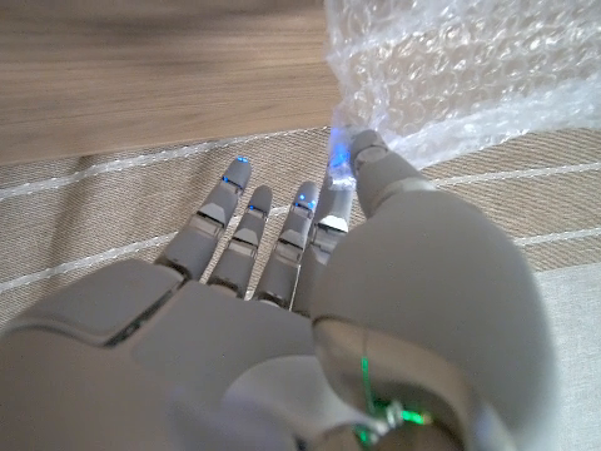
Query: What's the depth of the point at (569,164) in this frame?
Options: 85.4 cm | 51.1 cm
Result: 51.1 cm
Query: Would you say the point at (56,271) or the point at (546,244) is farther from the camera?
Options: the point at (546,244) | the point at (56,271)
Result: the point at (546,244)
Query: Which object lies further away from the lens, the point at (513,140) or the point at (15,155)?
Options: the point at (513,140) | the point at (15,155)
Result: the point at (513,140)
